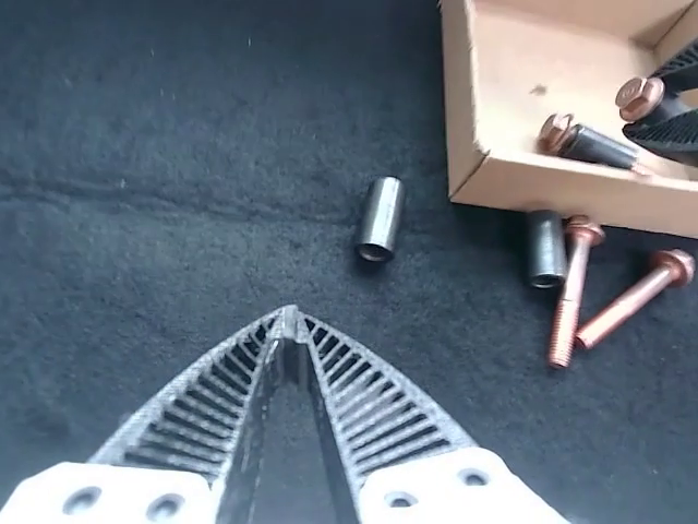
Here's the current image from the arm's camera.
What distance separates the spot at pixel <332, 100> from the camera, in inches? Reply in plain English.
It's about 10.3 inches away.
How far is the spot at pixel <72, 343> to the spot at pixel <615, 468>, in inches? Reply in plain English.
Around 8.6 inches, point to point.
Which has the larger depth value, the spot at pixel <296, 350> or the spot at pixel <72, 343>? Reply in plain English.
The spot at pixel <72, 343> is the more distant one.
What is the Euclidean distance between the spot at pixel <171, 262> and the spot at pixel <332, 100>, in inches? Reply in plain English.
Somewhere around 4.7 inches.
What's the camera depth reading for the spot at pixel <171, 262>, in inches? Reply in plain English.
I'd estimate 8.0 inches.
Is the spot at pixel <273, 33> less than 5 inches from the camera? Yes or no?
No.
